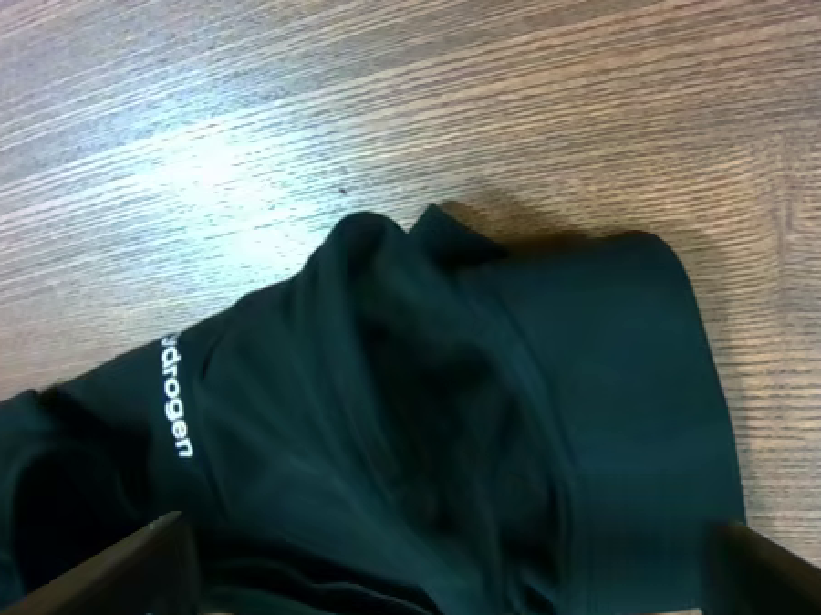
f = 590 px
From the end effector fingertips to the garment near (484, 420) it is 0.109m.
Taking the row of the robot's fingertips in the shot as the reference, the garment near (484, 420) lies above it.
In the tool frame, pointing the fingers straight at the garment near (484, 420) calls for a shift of 0.008m to the right and 0.042m down.
